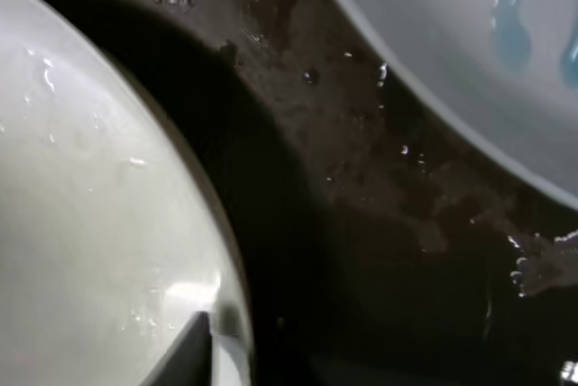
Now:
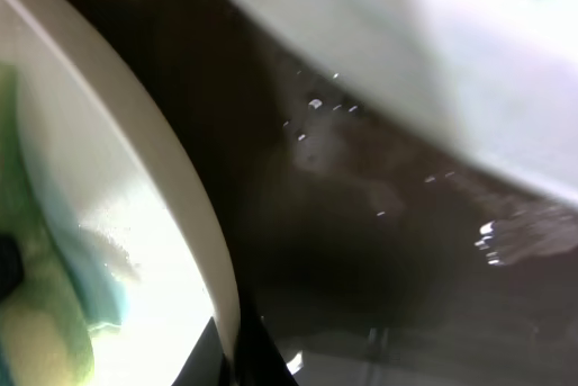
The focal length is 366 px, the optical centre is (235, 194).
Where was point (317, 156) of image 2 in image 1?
[372, 198]
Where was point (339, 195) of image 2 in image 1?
[387, 233]
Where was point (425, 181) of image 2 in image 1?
[466, 223]
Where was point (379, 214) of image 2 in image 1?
[423, 250]
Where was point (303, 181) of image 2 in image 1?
[355, 220]
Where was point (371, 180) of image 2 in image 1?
[419, 220]
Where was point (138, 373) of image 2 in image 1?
out of view
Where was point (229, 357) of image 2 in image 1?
on the gripper
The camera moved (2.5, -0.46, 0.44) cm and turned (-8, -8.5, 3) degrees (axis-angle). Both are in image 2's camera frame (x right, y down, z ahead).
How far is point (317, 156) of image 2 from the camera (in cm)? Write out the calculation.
Match in image 1: (372, 198)
Lens distortion: small
With the camera's turn undone = (372, 198) rotated by (8, 8.5, -3) degrees = (439, 136)
Disparity in x = 439 - 317 = 122 px
Pixels from centre = 439 - 235 = 204 px
Depth = (focal length * move right - pixels from centre * move ahead) / disparity = (366 * 2.5 - 204 * 0.44) / 122 = (915 - 89.76) / 122 = 825.24 / 122 = 6.8 cm
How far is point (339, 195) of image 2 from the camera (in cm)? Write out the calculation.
Match in image 1: (387, 233)
Lens distortion: small
With the camera's turn undone = (387, 233) rotated by (8, 8.5, -3) degrees = (455, 173)
Disparity in x = 455 - 339 = 116 px
Pixels from centre = 455 - 235 = 220 px
Depth = (focal length * move right - pixels from centre * move ahead) / disparity = (366 * 2.5 - 220 * 0.44) / 116 = (915 - 96.8) / 116 = 818.2 / 116 = 7.1 cm
